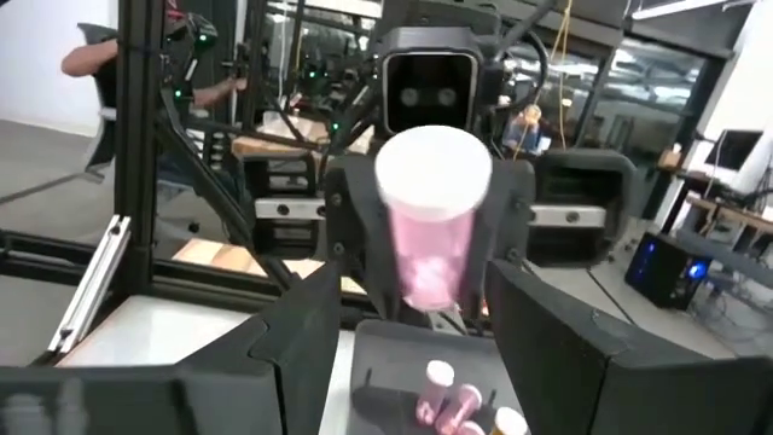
How far is it from the fingertips to the small pink medicine bottle at (439, 381)? Use centimeters.

29.8 cm

